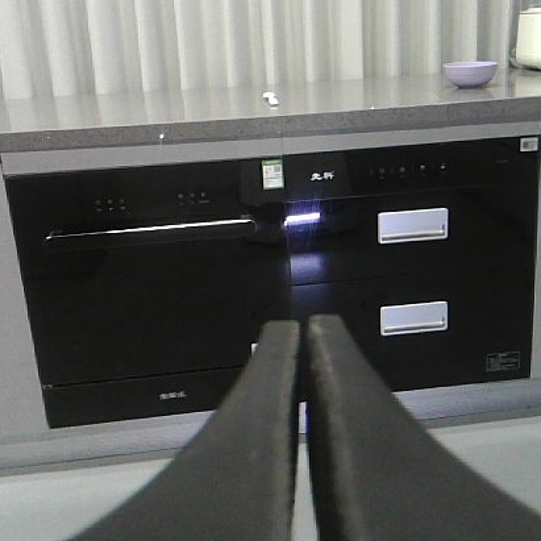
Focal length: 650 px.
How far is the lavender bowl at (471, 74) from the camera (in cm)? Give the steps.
Real span ≈ 11.4 cm
Opposite edges: (445, 76), (494, 73)
Apparent span = √((494 - 445)² + (76 - 73)²) = 49 px
Distance from the camera = focal length · real span / apparent span = 650 · 11.4 / 49 = 151.2 cm
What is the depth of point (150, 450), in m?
1.573
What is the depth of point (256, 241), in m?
1.457
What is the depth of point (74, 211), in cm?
139.3
